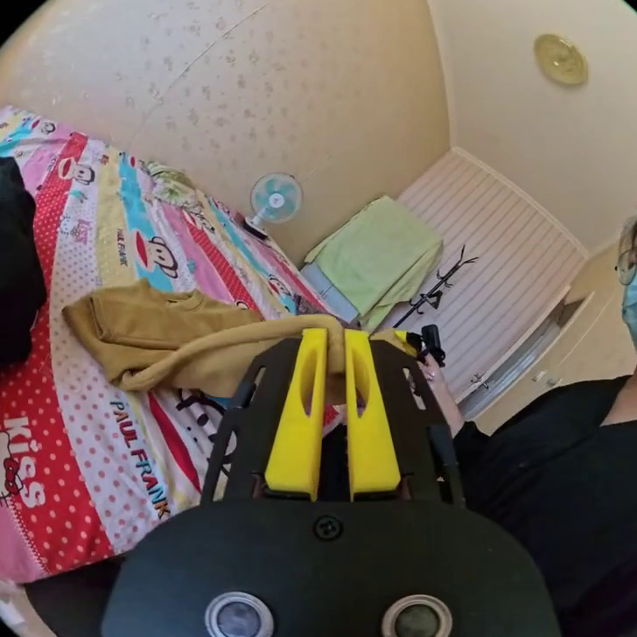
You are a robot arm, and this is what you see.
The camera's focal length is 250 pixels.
- Checking: how far is the spot at pixel (338, 273) from my camera right now (meters)? Number only.
= 2.19
- Could you figure out which of the spot at pixel (367, 311) and the spot at pixel (219, 216) is farther away?
= spot at pixel (367, 311)
- Find the depth of the spot at pixel (409, 301). In meters, please. Number only.
= 2.20
- closer to camera: the spot at pixel (334, 208) or the spot at pixel (335, 127)?
= spot at pixel (335, 127)
- Please tell me the depth of the spot at pixel (357, 119) as seen from the camera. In meters, please. Number only.
= 1.42
- Not the pixel distance, the real one: how far is the spot at pixel (357, 119) from the spot at pixel (367, 311) (meters)? Number only.
= 1.53
